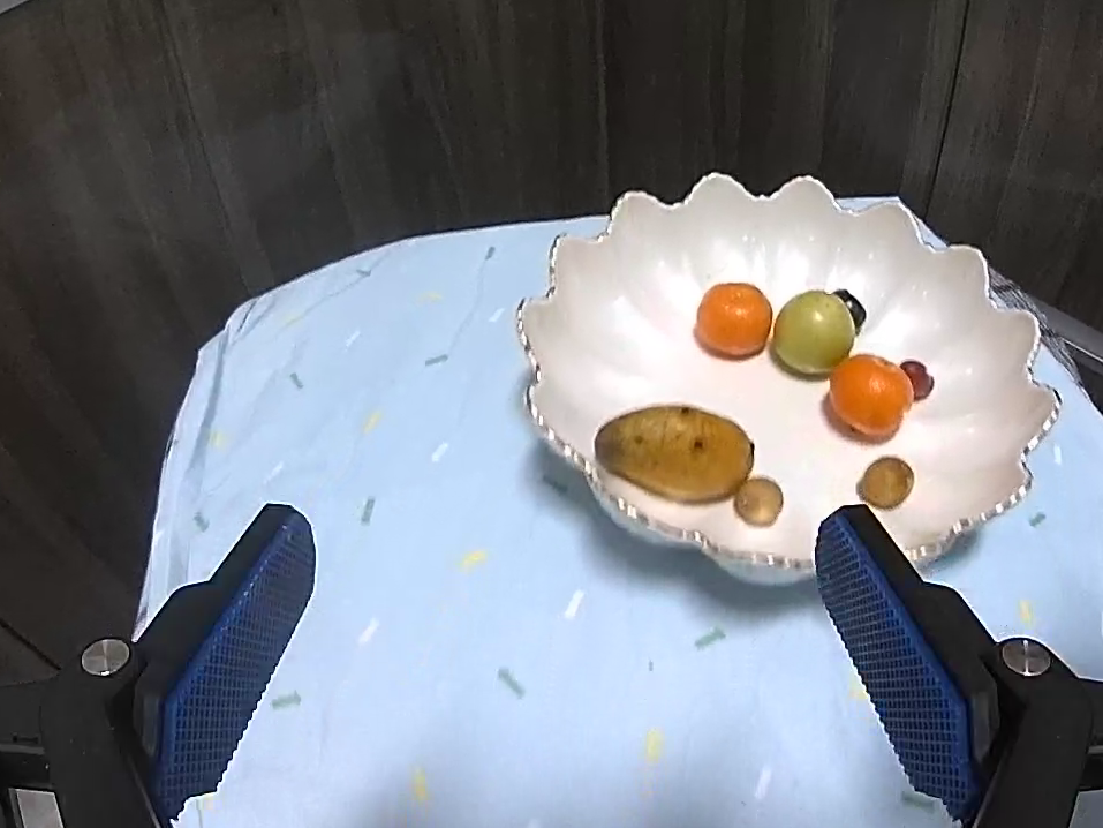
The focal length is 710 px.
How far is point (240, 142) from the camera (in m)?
0.50
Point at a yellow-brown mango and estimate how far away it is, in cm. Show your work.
Location: (675, 453)
Opposite edges: (598, 432), (751, 472)
Span in pixels = √((751 − 598)² + (472 − 432)²) = 158 px
Real span ≈ 7.5 cm
Depth = focal length × real span / span in pixels = 710 × 7.5 / 158 = 33.7 cm
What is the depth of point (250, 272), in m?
0.56
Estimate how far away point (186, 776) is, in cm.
6.1
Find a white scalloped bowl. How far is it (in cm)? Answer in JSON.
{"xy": [643, 275], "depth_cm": 43.6}
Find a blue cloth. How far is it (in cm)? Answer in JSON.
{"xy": [456, 631], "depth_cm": 29.9}
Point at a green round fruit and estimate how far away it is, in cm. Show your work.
Location: (813, 329)
Opposite edges: (806, 377), (820, 290)
Span in pixels = √((820 − 806)² + (377 − 290)²) = 88 px
Real span ≈ 4.9 cm
Depth = focal length × real span / span in pixels = 710 × 4.9 / 88 = 39.5 cm
